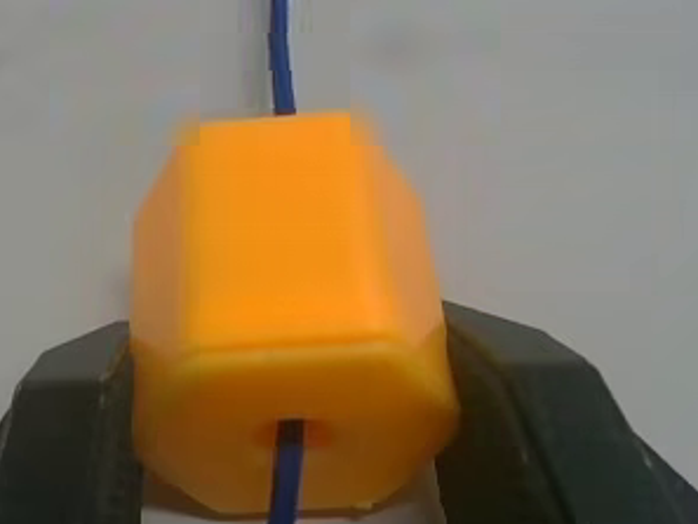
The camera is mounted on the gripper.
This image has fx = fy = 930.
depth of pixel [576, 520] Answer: 6.5 cm
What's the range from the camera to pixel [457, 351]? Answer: 8.6 cm
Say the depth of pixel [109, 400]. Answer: 7.3 cm
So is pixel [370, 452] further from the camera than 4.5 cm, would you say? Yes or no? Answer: Yes
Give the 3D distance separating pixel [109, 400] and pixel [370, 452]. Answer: 2.6 cm
